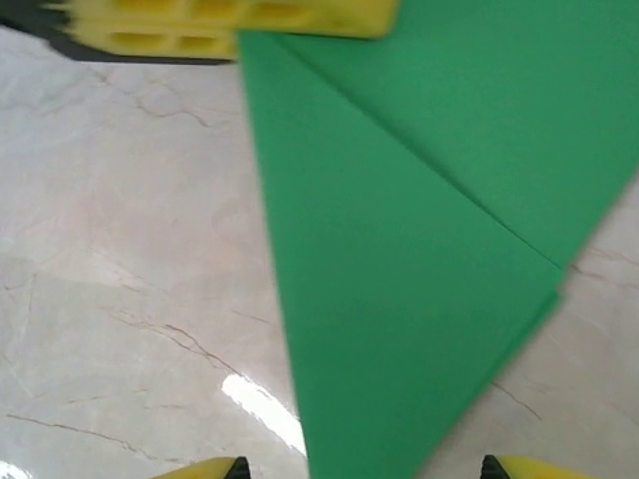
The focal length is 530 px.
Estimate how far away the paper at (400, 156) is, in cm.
12.1
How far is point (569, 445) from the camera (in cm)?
12.4
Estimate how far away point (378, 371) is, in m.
0.127
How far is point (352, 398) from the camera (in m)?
0.128
